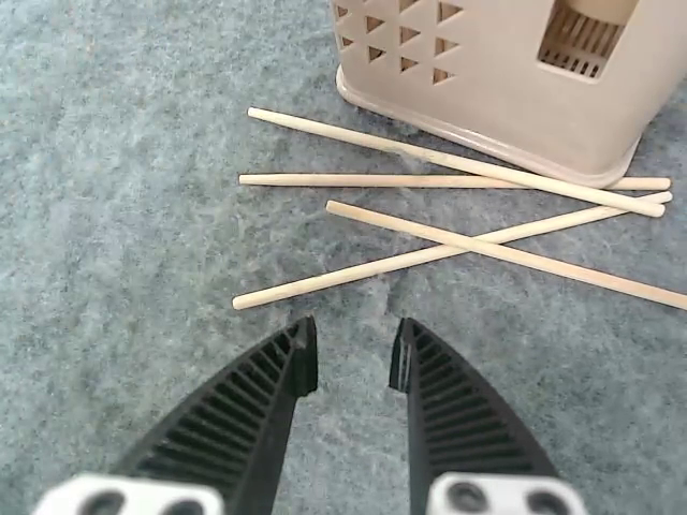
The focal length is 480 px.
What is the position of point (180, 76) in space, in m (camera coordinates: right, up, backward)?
(-0.094, 0.098, -0.263)

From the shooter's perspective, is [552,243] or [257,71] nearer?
[552,243]

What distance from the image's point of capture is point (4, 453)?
0.195 metres

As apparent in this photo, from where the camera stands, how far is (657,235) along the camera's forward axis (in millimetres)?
208

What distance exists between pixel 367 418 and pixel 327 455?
0.020 m

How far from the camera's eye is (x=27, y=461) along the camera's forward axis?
0.194 metres

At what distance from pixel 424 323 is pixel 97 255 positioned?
153 mm

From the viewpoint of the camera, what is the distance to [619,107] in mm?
170

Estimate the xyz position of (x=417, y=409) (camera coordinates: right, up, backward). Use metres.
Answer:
(0.013, -0.031, -0.100)

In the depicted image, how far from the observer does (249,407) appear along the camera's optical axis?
98 millimetres

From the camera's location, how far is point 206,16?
0.916 feet

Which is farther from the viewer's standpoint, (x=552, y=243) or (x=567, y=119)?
(x=552, y=243)

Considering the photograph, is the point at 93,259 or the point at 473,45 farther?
the point at 93,259

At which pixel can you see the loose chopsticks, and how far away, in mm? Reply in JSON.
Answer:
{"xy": [429, 258], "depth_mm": 210}

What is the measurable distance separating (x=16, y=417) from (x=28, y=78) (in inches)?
7.34

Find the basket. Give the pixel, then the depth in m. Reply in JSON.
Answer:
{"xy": [505, 97], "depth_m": 0.195}

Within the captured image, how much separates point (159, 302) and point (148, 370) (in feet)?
0.098

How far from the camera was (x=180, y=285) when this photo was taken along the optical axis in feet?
0.711

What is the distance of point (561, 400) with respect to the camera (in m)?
0.187
